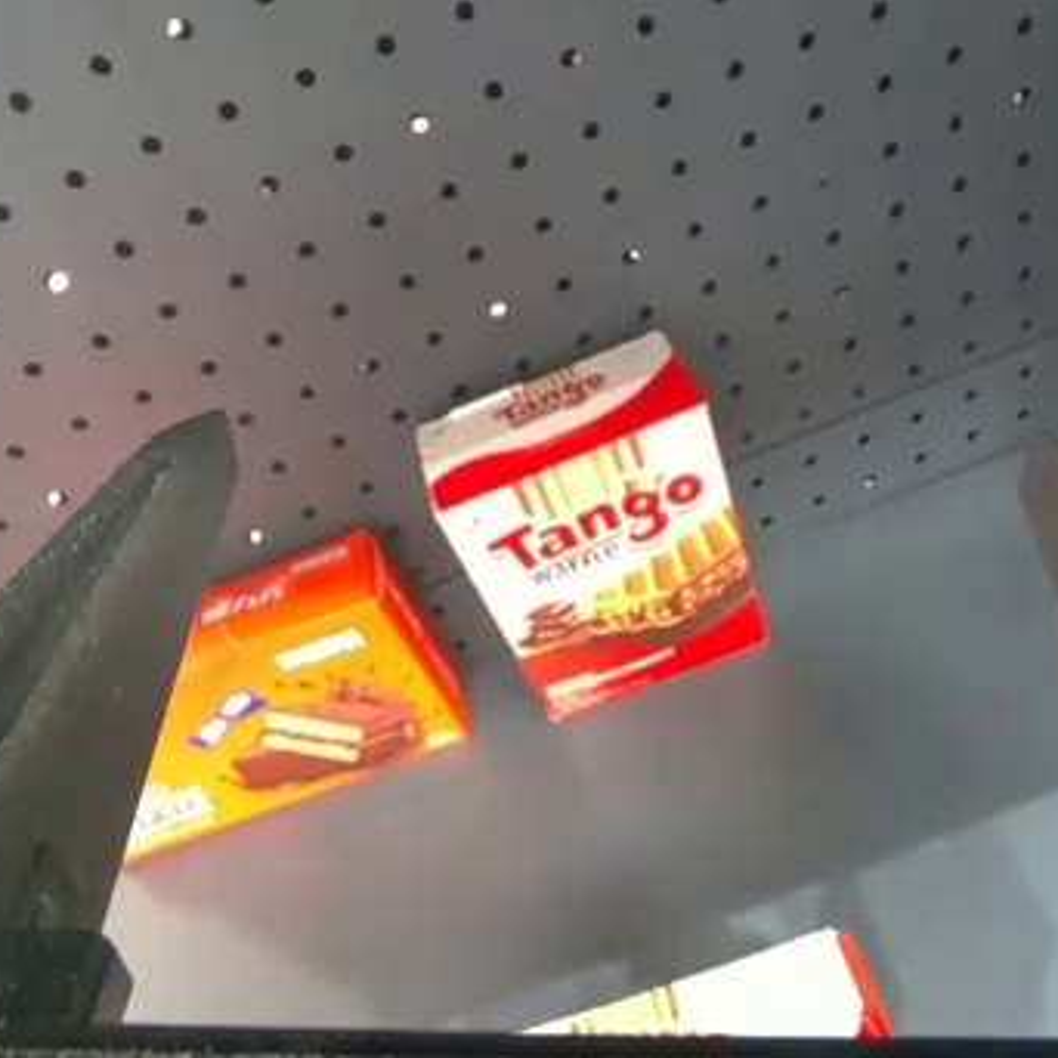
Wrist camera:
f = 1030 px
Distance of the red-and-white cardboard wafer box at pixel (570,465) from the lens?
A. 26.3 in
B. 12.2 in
B.
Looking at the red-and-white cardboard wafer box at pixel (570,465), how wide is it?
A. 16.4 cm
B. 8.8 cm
B.
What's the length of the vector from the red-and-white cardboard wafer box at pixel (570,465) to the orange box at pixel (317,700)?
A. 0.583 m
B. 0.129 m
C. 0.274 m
B.
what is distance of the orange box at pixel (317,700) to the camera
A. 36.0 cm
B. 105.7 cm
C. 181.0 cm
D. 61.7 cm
A.
